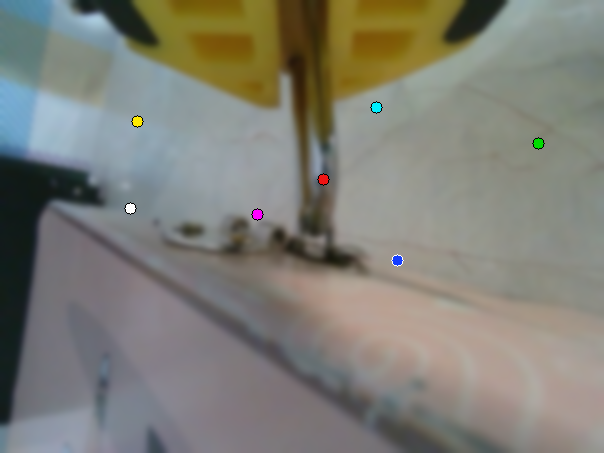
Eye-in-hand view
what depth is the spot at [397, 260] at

12.0 cm.

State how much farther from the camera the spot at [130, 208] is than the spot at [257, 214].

16.9 cm.

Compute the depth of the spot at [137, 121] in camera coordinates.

38.1 cm.

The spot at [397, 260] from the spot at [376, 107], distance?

5.7 cm.

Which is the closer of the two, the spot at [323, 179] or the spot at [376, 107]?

The spot at [323, 179].

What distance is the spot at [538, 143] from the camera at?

9.3 cm.

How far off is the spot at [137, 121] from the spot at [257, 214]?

26.6 cm.

